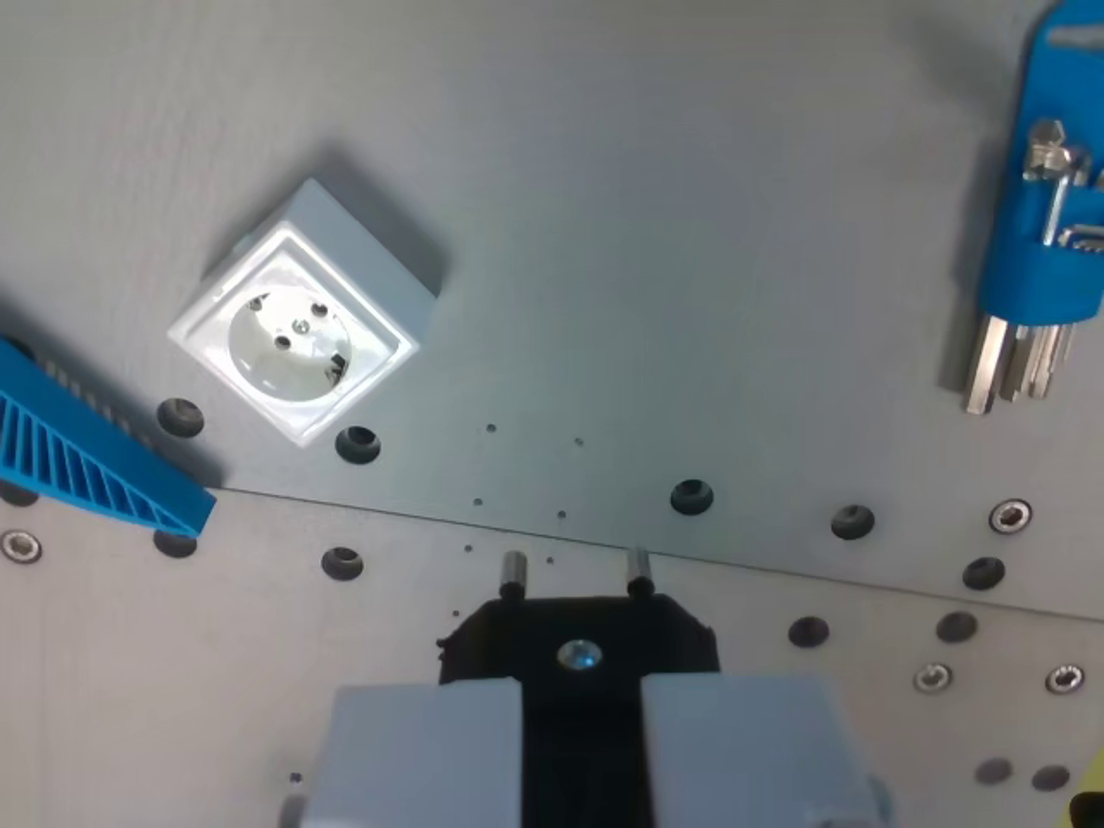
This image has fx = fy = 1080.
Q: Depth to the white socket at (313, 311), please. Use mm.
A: Approximately 364 mm.
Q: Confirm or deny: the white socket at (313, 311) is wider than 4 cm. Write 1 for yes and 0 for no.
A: 1
